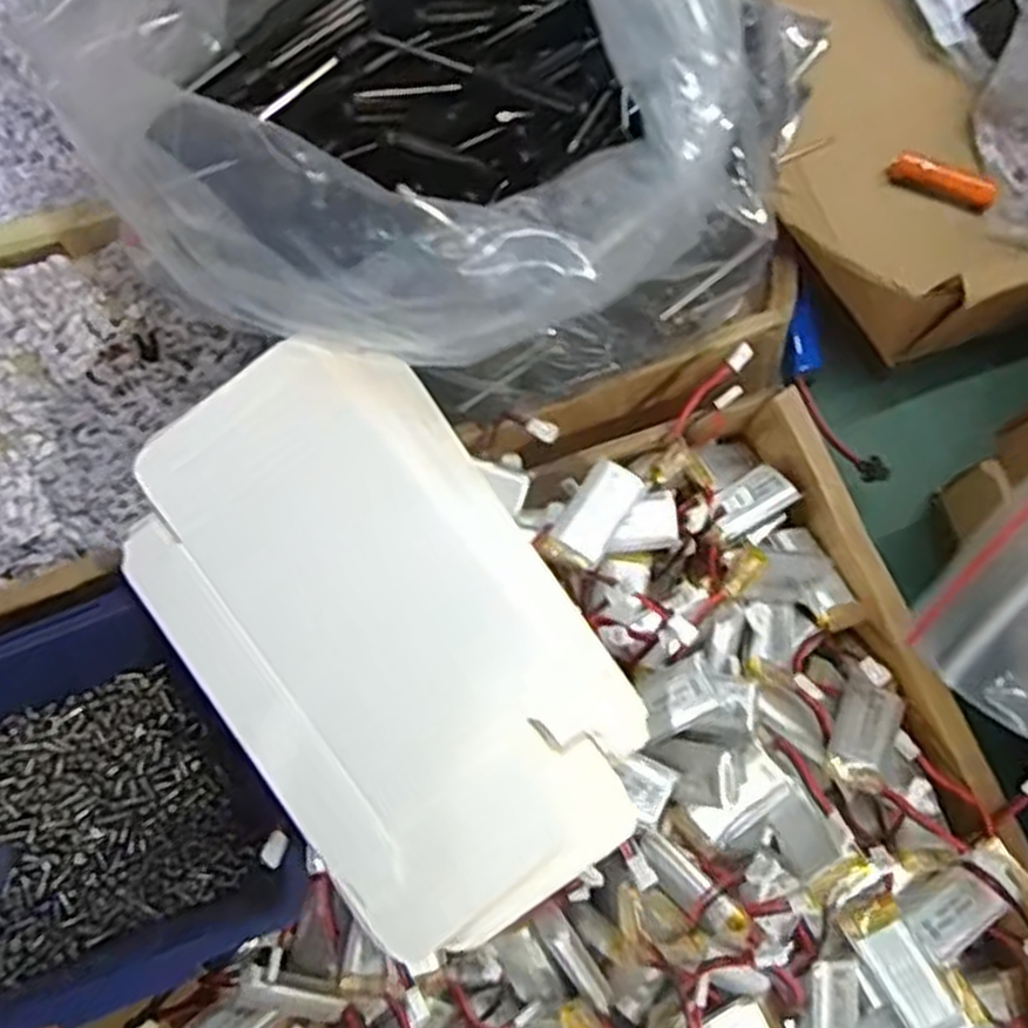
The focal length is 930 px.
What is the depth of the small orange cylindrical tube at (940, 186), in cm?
43.4
